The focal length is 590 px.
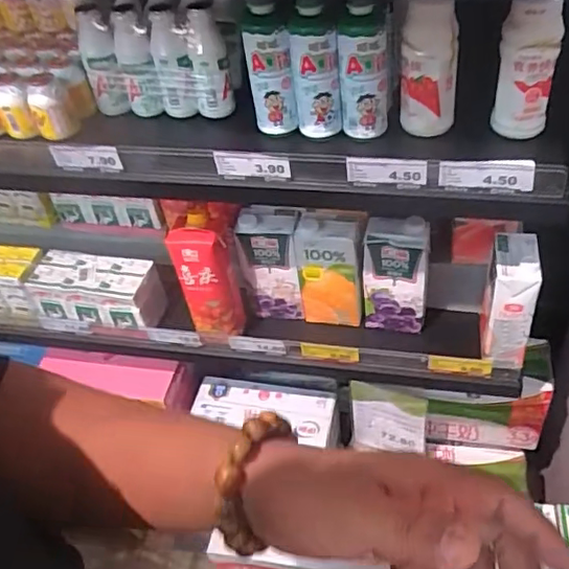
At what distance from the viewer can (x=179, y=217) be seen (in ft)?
3.295

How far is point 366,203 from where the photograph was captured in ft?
2.256

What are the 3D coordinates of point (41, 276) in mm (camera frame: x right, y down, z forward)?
(-383, -14, 983)

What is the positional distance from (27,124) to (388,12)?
0.483 m

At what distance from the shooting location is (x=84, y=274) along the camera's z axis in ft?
3.215

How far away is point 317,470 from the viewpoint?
0.986 feet

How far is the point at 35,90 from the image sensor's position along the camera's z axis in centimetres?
75.5

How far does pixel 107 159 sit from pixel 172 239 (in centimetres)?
15.1

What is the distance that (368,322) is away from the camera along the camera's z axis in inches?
37.22

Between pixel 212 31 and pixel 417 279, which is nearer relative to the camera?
pixel 212 31

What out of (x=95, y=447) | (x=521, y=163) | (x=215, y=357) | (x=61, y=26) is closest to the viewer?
(x=95, y=447)

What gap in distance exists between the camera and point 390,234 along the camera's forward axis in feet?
2.734

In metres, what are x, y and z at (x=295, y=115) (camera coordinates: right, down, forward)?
(0.015, -0.210, 0.727)

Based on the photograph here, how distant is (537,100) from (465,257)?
29.0 cm

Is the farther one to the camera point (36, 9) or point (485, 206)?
point (36, 9)

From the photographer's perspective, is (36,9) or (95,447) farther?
(36,9)

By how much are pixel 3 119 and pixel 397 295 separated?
590mm

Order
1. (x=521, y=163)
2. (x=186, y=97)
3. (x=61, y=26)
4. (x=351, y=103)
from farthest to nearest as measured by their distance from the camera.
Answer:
(x=61, y=26), (x=186, y=97), (x=351, y=103), (x=521, y=163)

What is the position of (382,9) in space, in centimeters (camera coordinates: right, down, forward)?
(10.9, -30.4, 63.3)

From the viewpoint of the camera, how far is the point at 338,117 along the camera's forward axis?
2.422ft

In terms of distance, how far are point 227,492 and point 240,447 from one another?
0.023m

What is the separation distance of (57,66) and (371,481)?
2.410 feet

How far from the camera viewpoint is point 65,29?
2.842ft
